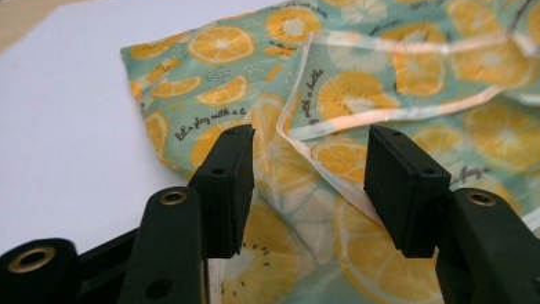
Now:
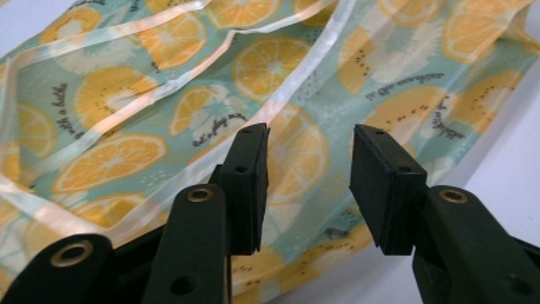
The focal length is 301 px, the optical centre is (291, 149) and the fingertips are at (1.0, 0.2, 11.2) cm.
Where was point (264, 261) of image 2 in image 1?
out of view
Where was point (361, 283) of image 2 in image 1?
out of view
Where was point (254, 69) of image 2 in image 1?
[485, 129]
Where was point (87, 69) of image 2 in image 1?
[346, 66]
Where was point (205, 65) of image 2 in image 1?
[454, 107]
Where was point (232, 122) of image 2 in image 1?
[487, 177]
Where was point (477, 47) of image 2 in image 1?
out of view
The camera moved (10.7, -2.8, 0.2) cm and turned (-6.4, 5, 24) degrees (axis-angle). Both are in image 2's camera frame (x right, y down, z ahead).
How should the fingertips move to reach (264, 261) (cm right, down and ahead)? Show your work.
In image 1: out of view, so can't triangulate
Depth ≈ 12.9 cm
Right of the camera = (x − centre x) × depth / focal length = (264 − 291) × 12.9 / 301 = -1.2 cm
Down from the camera = (y − centre y) × depth / focal length = (261 − 149) × 12.9 / 301 = 4.8 cm
From the fingertips = (right, down, depth) − fingertips = (-1.2, 4.8, 12.9) − (1.0, 0.2, 11.2) = (-2.2, 4.6, 1.7) cm
Between the fingers? no
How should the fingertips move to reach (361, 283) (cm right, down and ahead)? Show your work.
In image 1: out of view, so can't triangulate
Depth ≈ 14.1 cm
Right of the camera = (x − centre x) × depth / focal length = (361 − 291) × 14.1 / 301 = 3.3 cm
Down from the camera = (y − centre y) × depth / focal length = (283 − 149) × 14.1 / 301 = 6.3 cm
From the fingertips = (right, down, depth) − fingertips = (3.3, 6.3, 14.1) − (1.0, 0.2, 11.2) = (2.3, 6.1, 2.9) cm
Between the fingers? no
